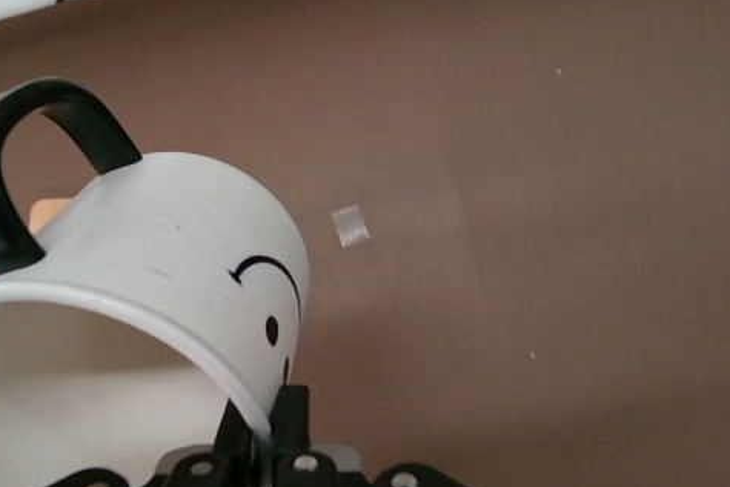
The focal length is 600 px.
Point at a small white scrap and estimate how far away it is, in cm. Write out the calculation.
Position in the image: (349, 220)
Edges: (344, 207), (356, 244)
Size in the image = sqrt((356 - 344)**2 + (244 - 207)**2) = 39 px
Real size ~ 3.2 cm
Distance from the camera = focal length * real size / size in the image = 600 * 3.2 / 39 = 49.2 cm
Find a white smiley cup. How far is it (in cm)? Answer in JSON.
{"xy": [106, 341], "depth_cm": 21.5}
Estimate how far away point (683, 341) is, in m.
0.443
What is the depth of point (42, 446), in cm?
18.5
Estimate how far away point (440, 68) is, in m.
0.519
